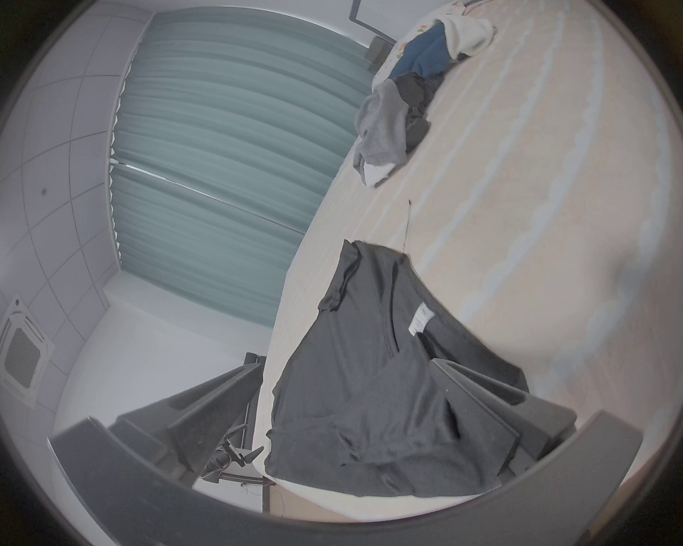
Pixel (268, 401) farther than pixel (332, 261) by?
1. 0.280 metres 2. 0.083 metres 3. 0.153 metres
3. 0.153 metres
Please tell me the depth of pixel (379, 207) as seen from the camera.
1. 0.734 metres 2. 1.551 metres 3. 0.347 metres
3. 0.347 metres
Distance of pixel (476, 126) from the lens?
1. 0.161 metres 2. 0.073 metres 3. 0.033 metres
1. 0.161 metres
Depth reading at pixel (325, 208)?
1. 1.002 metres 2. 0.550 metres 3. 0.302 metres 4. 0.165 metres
1. 1.002 metres
